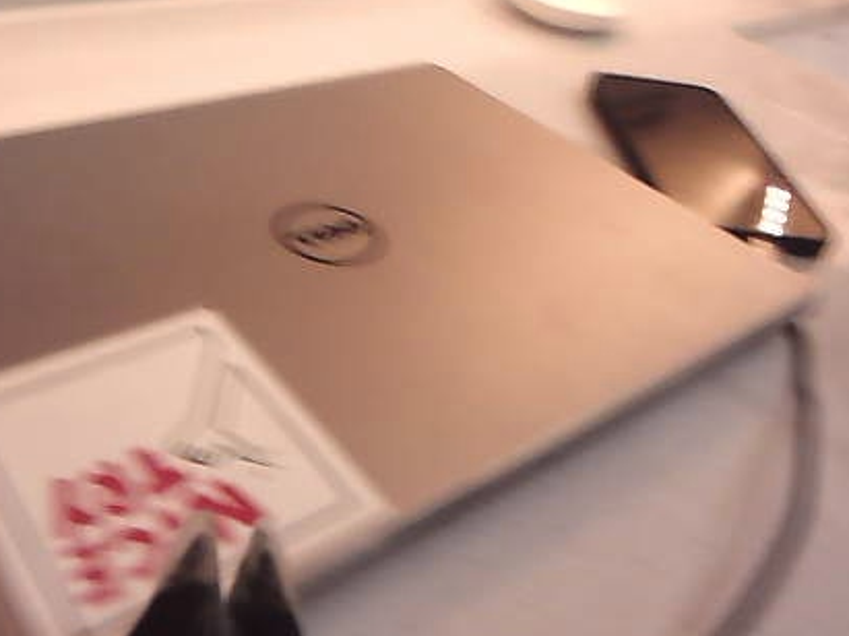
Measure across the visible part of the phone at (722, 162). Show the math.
Actual size ≈ 15.0 cm
Edge pixels: (591, 84), (825, 224)
Size in the image = √((825 - 591)² + (224 - 84)²) = 273 px
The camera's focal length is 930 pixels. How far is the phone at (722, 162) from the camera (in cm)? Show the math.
Distance from the camera = focal length × actual size / size in the image = 930 × 15.0 / 273 = 51.1 cm
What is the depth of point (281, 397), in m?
0.28
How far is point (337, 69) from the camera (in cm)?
53.9
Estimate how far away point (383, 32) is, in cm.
59.9
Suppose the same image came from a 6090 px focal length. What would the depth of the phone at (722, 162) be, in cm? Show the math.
Distance from the camera = focal length × actual size / size in the image = 6090 × 15.0 / 273 = 334.6 cm
